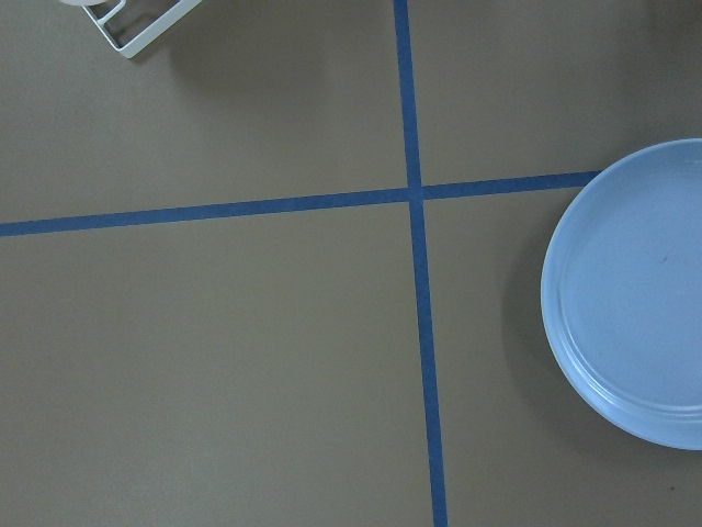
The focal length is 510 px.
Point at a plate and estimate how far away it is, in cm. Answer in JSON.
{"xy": [636, 296], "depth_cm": 35.3}
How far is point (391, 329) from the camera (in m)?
0.367
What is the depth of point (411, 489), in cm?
36.7
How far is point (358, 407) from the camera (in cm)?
37.0
